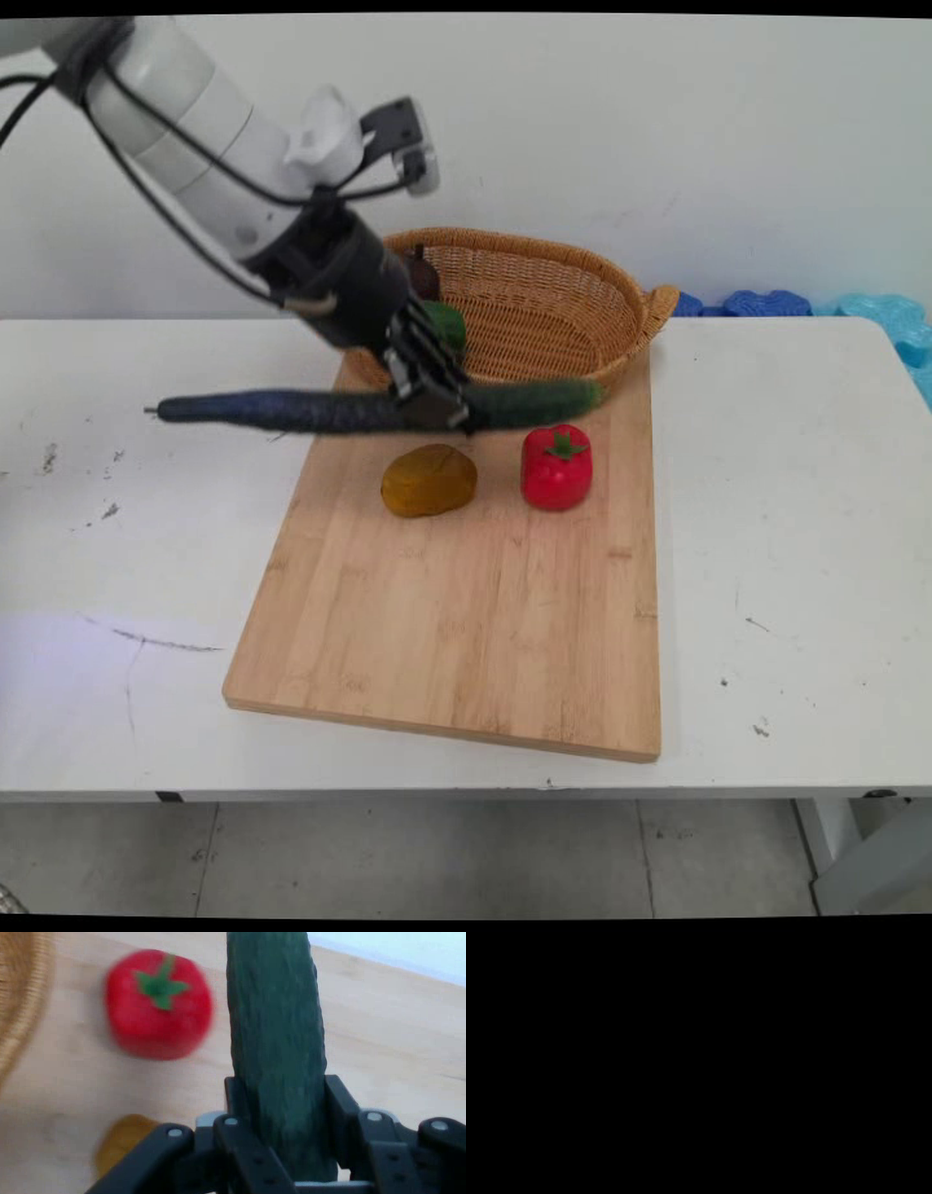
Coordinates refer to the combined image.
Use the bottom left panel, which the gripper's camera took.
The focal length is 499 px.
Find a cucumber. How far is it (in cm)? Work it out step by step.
Location: (276, 1014)
Endpoints: (231, 1028), (322, 1020)
Size in pixels = √((322 − 231)² + (1028 − 1020)²) = 91 px
Real size ≈ 3.4 cm
Distance = focal length × real size ÷ size in pixels = 499 × 3.4 ÷ 91 = 18.6 cm
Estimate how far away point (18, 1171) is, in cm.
34.6
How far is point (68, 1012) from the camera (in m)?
0.38
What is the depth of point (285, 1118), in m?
0.17
